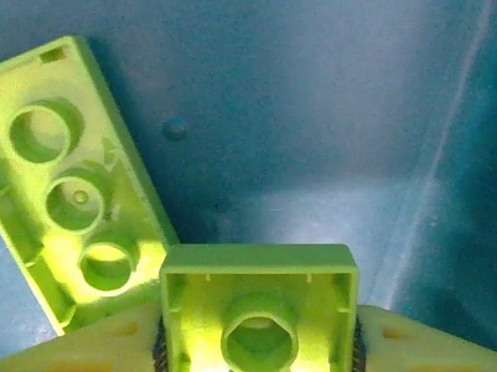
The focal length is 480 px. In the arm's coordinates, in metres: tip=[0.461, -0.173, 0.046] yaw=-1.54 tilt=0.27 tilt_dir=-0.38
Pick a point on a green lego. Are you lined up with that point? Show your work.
Green lego: pixel (257, 285)
Where the gripper would land: (260, 331)
Gap right in the picture: about -0.002 m
Gap up in the picture: about 0.015 m
Picture right, in the arm's axes = (cos(yaw), sin(yaw)) = (cos(-1.54), sin(-1.54)) = (0.031, -1.000)
Picture up, in the arm's axes = (-sin(yaw), cos(yaw)) = (1.000, 0.031)
Move = gap right * picture right + gap up * picture up = -0.002 * (0.031, -1.000) + 0.015 * (1.000, 0.031) = (0.015, 0.002) m
New position = tip + move = (0.461, -0.173) + (0.015, 0.002) = (0.476, -0.171) m
Distance to move = sqrt(0.015^2 + 0.002^2) = 0.015 m
Lined up (within 0.02 m)? 0.015 < 0.02, so yes
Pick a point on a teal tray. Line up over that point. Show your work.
Teal tray: pixel (353, 44)
Where the gripper would land: (260, 331)
Gap right in the picture: about 0.024 m
Gap up in the picture: about 0.054 m
Picture right, in the arm's axes = (cos(yaw), sin(yaw)) = (cos(-1.54), sin(-1.54)) = (0.031, -1.000)
Picture up, in the arm's axes = (-sin(yaw), cos(yaw)) = (1.000, 0.031)
Move = gap right * picture right + gap up * picture up = 0.024 * (0.031, -1.000) + 0.054 * (1.000, 0.031) = (0.055, -0.022) m
New position = tip + move = (0.461, -0.173) + (0.055, -0.022) = (0.516, -0.195) m
Distance to move = sqrt(0.055^2 + (-0.022)^2) = 0.059 m
Already lined up (within 0.02 m)? 0.059 >= 0.02, so no
